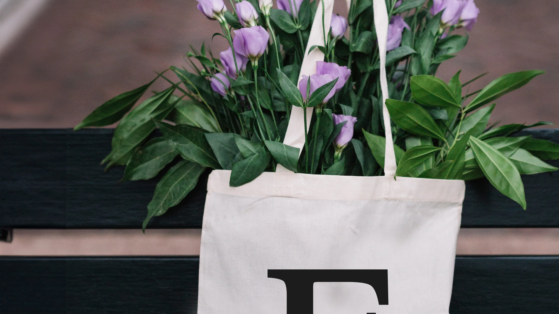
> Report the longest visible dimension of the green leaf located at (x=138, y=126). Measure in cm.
14
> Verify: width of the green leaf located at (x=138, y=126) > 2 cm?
yes
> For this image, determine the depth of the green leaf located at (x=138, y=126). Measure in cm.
121
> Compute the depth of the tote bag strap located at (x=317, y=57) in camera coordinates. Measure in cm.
115
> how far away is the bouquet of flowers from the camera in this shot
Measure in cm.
112
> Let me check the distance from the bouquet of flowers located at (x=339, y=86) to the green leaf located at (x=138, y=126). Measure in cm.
28
